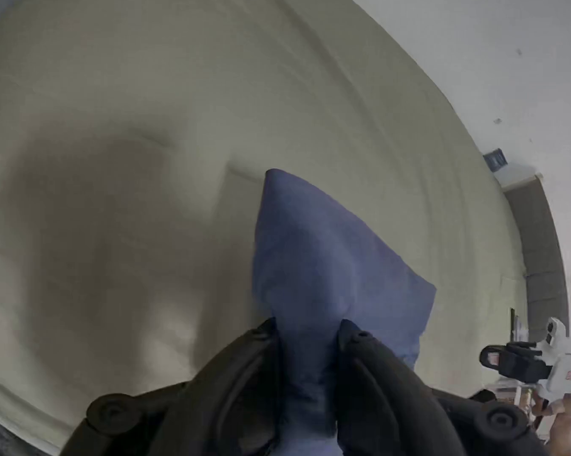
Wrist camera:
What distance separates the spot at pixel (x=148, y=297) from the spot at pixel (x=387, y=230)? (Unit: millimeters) 253 millimeters.
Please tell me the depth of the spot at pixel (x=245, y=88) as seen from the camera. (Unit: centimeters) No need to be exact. 21 centimeters.
